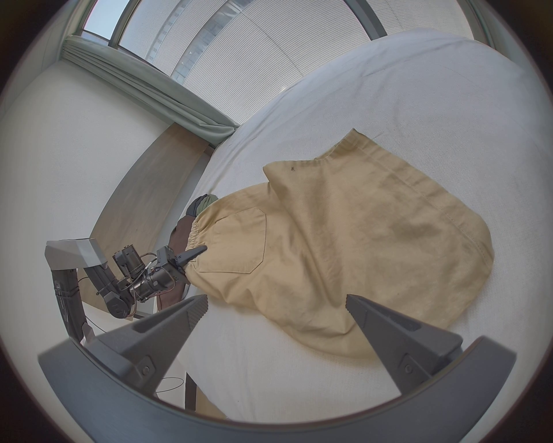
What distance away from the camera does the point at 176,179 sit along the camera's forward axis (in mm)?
970

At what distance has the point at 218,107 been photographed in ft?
3.31

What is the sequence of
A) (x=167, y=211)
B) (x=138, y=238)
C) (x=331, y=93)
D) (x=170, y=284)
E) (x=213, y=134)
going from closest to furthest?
1. (x=170, y=284)
2. (x=331, y=93)
3. (x=138, y=238)
4. (x=167, y=211)
5. (x=213, y=134)

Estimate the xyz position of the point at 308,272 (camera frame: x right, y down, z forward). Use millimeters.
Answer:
(38, 59, 167)

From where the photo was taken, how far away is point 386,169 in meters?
0.15

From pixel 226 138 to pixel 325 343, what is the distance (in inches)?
55.33

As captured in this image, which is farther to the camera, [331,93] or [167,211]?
[167,211]

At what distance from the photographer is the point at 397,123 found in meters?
0.16

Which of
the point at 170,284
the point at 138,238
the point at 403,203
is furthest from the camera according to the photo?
the point at 138,238

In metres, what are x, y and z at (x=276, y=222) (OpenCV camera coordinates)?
(0.001, 0.001, 0.242)

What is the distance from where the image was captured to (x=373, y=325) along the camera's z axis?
58 mm

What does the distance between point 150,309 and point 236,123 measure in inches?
58.65

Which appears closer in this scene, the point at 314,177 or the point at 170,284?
the point at 314,177

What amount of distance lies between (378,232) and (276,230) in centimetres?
14.5

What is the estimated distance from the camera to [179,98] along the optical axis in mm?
824

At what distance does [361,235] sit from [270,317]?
0.456 feet

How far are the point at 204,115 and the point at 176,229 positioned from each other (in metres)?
1.01

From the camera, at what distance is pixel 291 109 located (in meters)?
0.49

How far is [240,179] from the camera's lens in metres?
0.46

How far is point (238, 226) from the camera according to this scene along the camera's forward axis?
288 mm

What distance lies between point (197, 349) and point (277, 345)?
0.24 metres

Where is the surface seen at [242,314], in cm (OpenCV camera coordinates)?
(-5.3, 14.8, 21.2)
